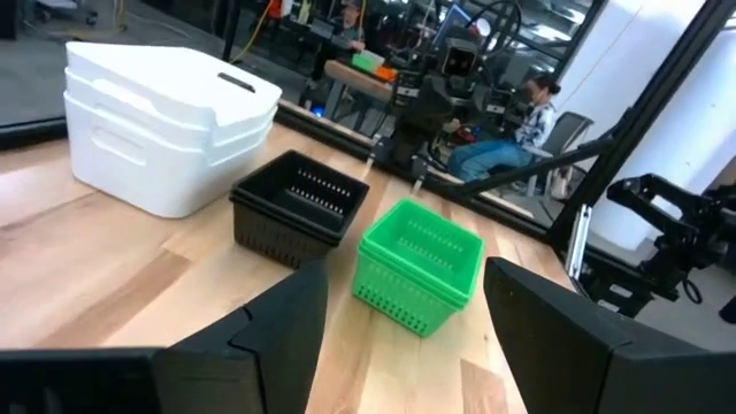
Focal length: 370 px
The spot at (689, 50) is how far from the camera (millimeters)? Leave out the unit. 632
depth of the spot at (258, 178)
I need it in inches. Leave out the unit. 15.6
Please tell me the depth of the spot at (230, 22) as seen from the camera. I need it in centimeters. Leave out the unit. 406.8
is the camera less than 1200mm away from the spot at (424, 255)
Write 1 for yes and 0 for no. 1
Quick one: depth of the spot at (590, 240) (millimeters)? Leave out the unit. 891
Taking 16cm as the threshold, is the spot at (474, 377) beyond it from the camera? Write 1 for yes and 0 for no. 1
